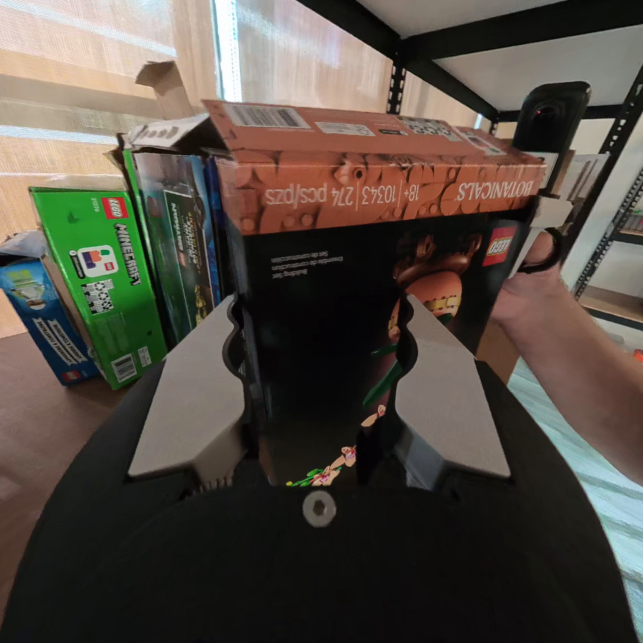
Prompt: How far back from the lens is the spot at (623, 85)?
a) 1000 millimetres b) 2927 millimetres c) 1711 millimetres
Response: a) 1000 millimetres

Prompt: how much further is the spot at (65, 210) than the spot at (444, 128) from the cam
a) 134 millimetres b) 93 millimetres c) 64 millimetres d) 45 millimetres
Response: b) 93 millimetres

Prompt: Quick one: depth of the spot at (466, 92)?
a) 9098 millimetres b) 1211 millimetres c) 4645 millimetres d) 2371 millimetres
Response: b) 1211 millimetres

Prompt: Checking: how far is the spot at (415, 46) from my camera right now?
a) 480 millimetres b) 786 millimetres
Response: b) 786 millimetres

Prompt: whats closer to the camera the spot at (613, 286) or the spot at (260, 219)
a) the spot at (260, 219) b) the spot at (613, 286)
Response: a) the spot at (260, 219)

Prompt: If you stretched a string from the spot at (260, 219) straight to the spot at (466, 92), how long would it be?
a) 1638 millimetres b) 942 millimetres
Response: a) 1638 millimetres

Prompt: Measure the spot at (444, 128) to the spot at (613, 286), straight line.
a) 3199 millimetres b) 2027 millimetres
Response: a) 3199 millimetres

